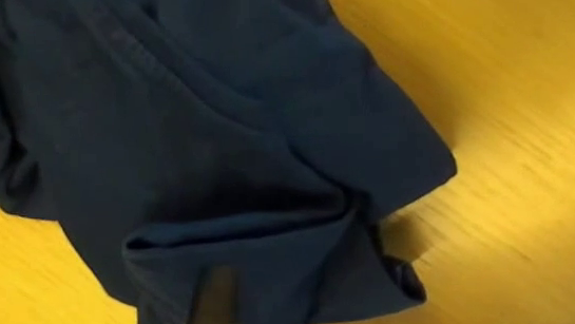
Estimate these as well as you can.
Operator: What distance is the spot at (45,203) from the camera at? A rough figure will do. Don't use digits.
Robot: three hundred ninety-four millimetres
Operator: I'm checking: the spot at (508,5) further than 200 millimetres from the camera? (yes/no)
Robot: yes
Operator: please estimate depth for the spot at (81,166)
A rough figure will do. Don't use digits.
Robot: three hundred forty-nine millimetres
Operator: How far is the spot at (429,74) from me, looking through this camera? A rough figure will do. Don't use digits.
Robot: three hundred sixty-five millimetres
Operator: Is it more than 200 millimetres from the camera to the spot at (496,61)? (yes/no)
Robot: yes
